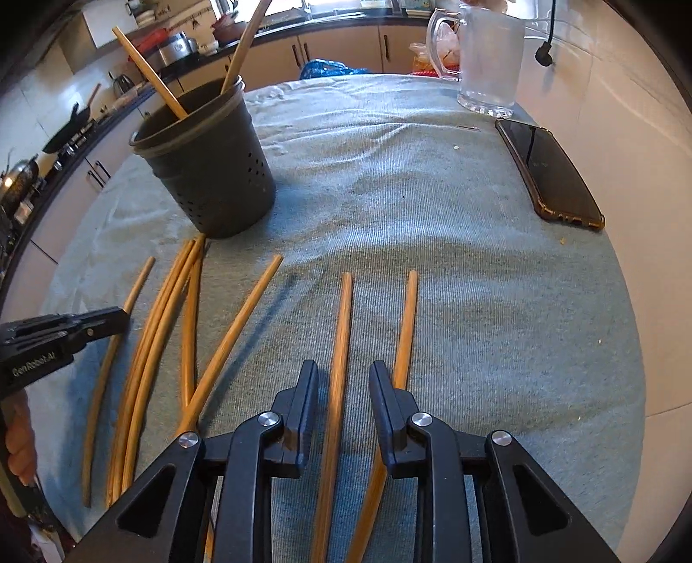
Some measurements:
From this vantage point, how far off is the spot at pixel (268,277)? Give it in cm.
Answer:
14.3
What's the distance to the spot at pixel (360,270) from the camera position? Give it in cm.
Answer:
15.5
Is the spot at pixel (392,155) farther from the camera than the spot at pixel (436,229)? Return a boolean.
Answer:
true
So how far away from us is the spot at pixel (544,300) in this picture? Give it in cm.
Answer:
12.9
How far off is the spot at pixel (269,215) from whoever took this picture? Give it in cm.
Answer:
18.8
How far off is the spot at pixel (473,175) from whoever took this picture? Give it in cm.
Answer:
18.3
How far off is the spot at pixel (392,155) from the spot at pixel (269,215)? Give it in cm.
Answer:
11.6
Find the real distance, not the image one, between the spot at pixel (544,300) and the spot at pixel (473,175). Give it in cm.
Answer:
11.7
